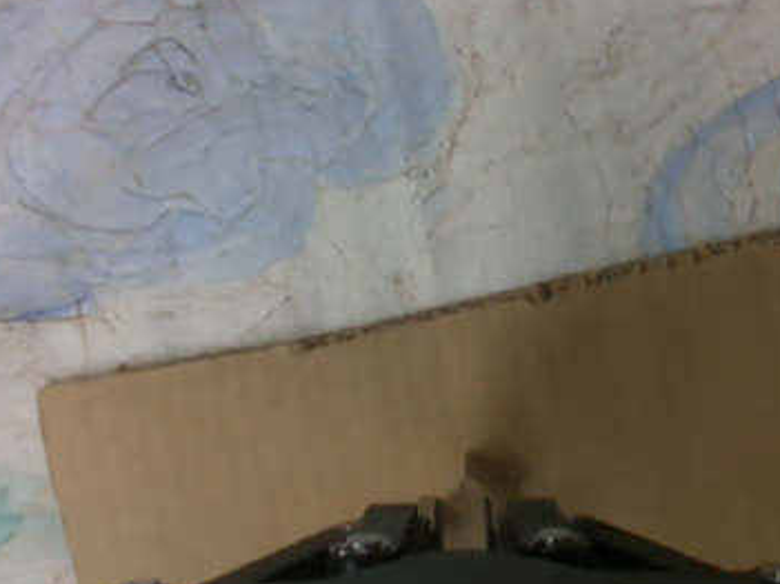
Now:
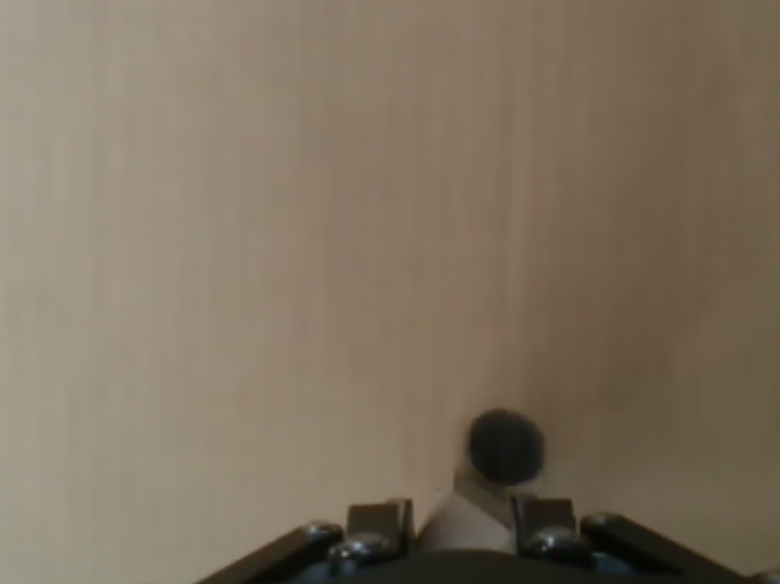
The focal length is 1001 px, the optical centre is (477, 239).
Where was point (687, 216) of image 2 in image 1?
out of view
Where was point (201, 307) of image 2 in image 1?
out of view
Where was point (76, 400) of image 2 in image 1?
out of view
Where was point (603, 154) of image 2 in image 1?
out of view
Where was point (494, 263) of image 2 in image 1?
out of view
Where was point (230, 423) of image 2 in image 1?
out of view
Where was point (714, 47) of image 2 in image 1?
out of view
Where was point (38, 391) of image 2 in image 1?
out of view
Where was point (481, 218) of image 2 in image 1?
out of view
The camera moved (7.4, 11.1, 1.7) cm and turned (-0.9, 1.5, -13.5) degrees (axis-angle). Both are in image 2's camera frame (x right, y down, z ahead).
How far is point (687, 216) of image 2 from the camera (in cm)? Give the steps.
Match in image 1: out of view, so can't triangulate
Estimated depth: about 27.5 cm
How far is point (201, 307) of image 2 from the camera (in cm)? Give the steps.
Match in image 1: out of view, so can't triangulate
Estimated depth: about 28.0 cm
